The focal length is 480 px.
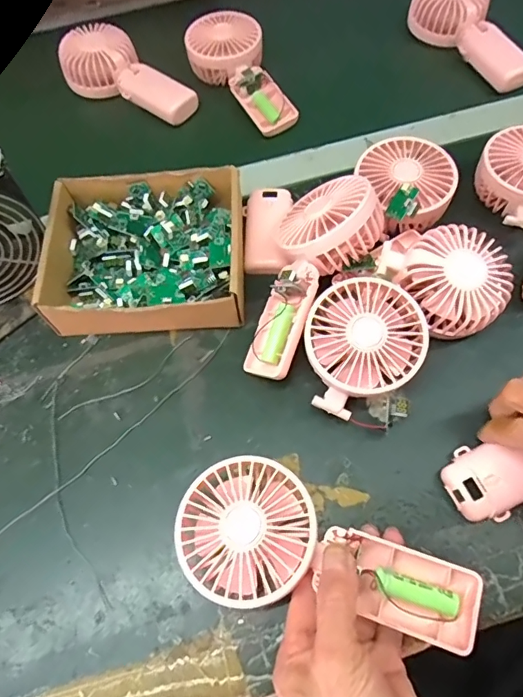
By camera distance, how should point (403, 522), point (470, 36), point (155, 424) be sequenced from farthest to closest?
point (470, 36)
point (155, 424)
point (403, 522)

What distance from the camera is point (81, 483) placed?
0.356 meters

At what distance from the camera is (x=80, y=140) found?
0.760 meters

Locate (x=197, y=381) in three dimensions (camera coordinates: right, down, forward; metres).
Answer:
(-0.052, 0.027, 0.391)

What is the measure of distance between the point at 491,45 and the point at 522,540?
0.513 m

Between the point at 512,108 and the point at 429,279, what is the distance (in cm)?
29.5

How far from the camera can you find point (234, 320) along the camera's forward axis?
407 mm

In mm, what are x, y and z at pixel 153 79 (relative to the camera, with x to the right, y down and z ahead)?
(-122, -305, 543)

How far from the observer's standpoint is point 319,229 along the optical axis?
37.7 cm

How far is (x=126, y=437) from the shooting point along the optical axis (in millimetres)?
370

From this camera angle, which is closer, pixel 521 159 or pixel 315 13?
pixel 521 159

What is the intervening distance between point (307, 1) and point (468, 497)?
2.287ft

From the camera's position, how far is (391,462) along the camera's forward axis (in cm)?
35.8

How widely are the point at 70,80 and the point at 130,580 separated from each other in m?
0.541

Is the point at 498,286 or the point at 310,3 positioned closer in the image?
the point at 498,286

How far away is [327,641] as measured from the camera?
9.60 inches

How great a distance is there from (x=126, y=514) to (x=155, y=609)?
0.067 meters

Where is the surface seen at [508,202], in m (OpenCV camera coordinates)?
(0.219, -0.129, 0.424)

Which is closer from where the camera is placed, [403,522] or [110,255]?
[403,522]

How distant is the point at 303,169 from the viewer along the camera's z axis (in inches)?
19.41

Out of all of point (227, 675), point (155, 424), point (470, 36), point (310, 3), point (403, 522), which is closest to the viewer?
point (227, 675)

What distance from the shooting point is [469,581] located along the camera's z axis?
290mm

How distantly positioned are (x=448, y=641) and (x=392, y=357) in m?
0.178
